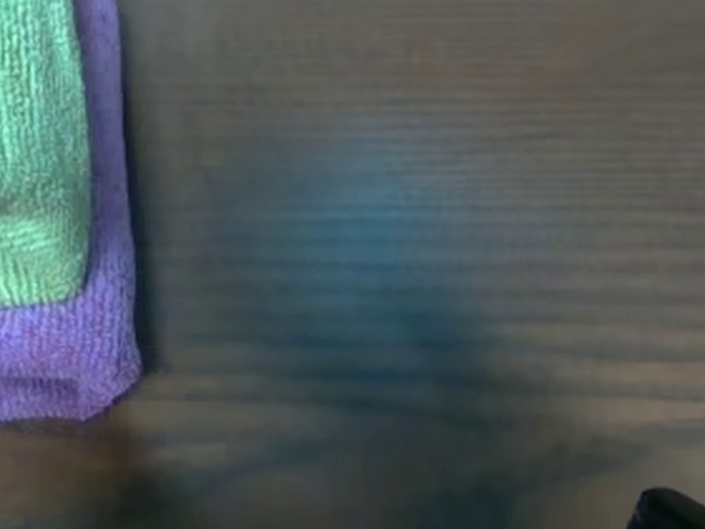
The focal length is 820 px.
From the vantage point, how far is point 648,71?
0.255 metres

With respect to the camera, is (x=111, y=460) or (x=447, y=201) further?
(x=447, y=201)

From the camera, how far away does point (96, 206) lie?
177 millimetres

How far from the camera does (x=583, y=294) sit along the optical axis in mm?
214

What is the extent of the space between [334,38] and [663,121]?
9.7 centimetres

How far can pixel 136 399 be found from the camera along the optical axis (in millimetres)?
187

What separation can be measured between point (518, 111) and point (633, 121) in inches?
1.27

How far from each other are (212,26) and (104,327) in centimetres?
12.0

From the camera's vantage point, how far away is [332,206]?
0.219 m

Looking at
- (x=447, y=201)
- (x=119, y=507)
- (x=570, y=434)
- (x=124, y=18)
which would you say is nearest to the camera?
(x=119, y=507)

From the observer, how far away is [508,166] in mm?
232

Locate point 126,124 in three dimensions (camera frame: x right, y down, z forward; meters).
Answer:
(-0.064, -0.040, 0.225)

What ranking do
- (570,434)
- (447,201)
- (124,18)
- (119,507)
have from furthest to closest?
(124,18)
(447,201)
(570,434)
(119,507)

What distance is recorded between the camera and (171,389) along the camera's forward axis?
0.621 feet

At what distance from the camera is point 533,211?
22.5 centimetres

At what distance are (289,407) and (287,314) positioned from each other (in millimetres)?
24

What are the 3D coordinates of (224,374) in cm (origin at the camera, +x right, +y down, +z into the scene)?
(-3.1, 2.6, 19.2)

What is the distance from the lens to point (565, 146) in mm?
238

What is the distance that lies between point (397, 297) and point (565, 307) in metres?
0.041

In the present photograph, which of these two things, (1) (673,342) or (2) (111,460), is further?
(1) (673,342)

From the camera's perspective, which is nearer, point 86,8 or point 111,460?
point 111,460

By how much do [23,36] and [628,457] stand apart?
0.158 m

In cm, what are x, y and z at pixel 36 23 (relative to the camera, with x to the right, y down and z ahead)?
(-6.2, -4.8, 15.3)
